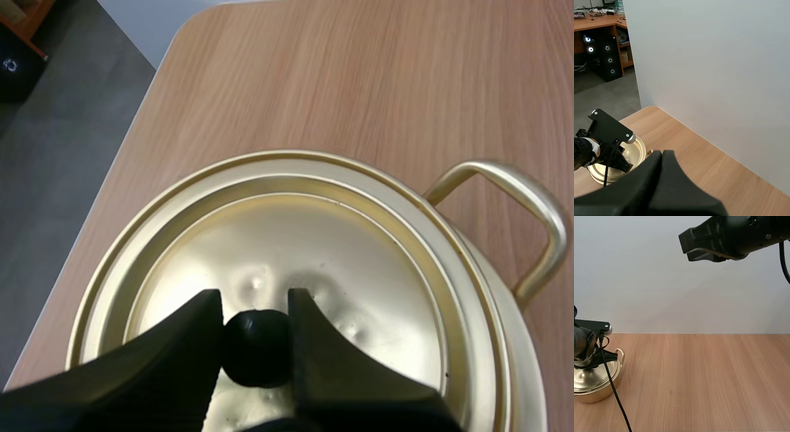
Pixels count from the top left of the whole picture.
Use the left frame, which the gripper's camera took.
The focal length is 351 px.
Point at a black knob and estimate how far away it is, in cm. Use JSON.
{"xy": [257, 349], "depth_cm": 11.5}
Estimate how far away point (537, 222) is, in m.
0.197
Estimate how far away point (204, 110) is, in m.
0.302
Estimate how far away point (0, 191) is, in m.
1.417
